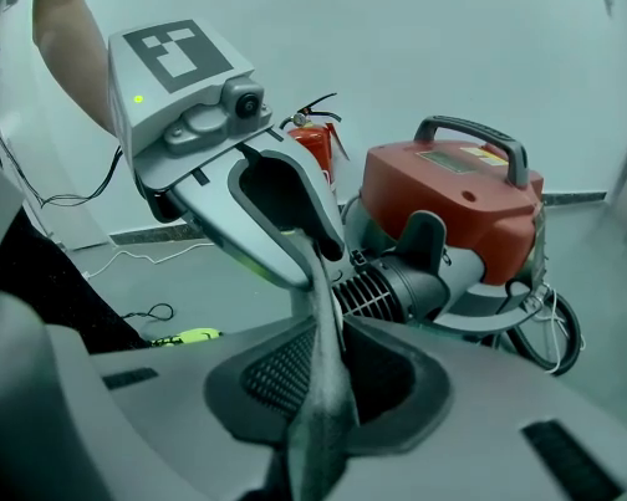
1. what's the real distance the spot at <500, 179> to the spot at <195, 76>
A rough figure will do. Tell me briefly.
26 centimetres
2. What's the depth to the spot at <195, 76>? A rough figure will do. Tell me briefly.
Somewhere near 7 centimetres.
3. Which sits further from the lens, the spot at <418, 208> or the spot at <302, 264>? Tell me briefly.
The spot at <418, 208>, I'd say.
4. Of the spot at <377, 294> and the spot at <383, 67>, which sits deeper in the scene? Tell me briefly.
I'd go with the spot at <383, 67>.
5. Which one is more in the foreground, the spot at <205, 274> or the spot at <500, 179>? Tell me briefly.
The spot at <500, 179> is closest.
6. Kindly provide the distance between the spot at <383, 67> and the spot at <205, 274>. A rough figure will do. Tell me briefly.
Roughly 90 centimetres.
